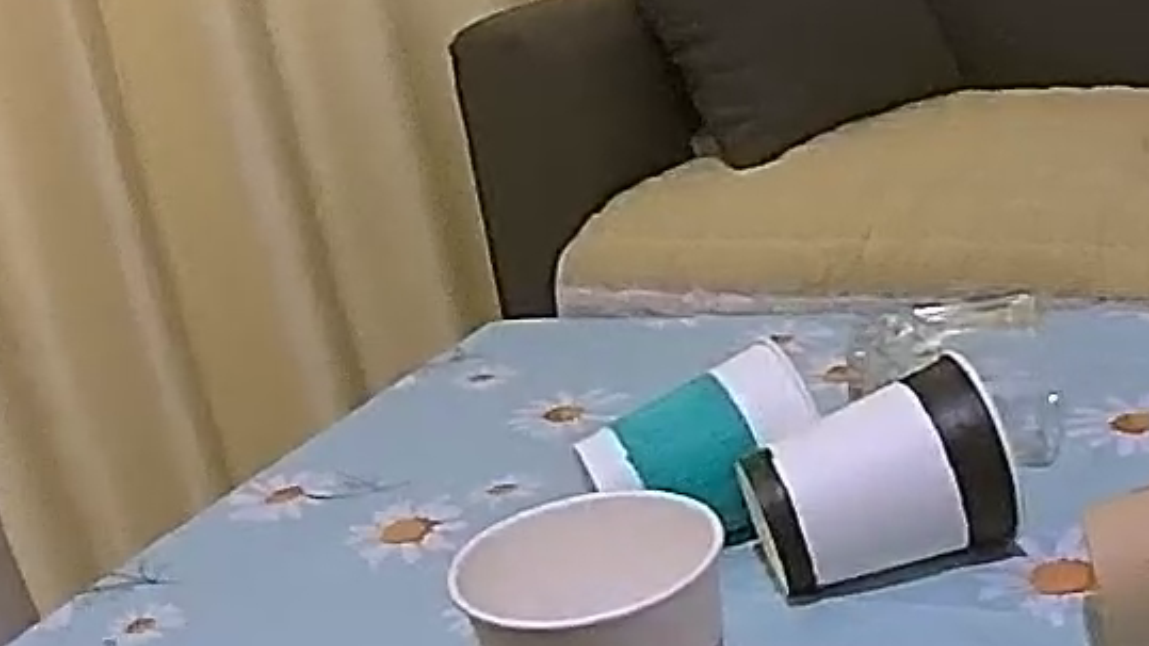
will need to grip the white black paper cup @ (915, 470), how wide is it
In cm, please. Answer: 6.3
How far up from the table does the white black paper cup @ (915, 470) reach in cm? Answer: 6.7
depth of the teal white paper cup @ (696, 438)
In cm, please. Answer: 51.3
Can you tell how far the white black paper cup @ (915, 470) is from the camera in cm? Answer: 46.3
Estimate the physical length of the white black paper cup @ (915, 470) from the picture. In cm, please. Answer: 9.7
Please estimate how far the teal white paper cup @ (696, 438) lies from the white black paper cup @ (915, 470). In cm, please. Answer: 9.4
